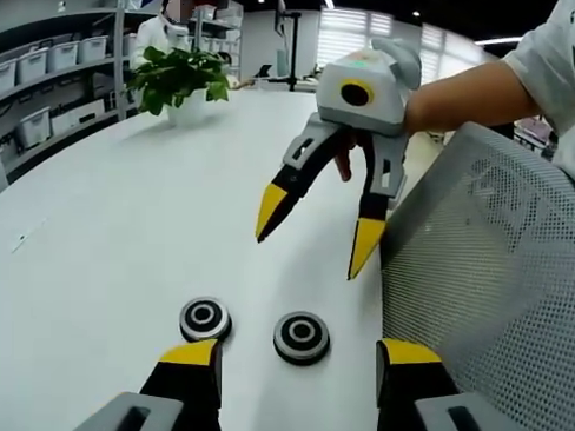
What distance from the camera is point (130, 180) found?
1.409 ft

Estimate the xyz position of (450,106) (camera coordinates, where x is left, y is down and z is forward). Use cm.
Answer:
(-19.2, -13.6, 23.3)

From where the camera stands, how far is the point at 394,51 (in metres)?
0.16

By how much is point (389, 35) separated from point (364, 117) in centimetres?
561.0

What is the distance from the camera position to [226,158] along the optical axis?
50.9 centimetres

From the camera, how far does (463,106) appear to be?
0.742 ft

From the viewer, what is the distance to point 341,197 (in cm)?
38.5

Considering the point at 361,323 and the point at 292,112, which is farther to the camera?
the point at 292,112

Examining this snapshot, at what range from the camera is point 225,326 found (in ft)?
0.58

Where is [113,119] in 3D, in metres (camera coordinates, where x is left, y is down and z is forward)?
(1.823, -1.014, 1.996)

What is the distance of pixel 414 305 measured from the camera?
0.22 meters

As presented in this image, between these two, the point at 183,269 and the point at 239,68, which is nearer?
the point at 183,269

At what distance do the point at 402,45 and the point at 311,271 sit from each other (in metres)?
0.23

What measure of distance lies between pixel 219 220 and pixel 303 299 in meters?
0.16

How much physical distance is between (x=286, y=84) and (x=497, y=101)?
1.97 m

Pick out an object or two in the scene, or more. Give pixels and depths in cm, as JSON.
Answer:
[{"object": "potted plant", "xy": [179, 78], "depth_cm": 65.0}]

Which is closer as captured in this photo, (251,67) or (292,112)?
(292,112)

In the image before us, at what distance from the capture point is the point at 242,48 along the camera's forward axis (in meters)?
4.03
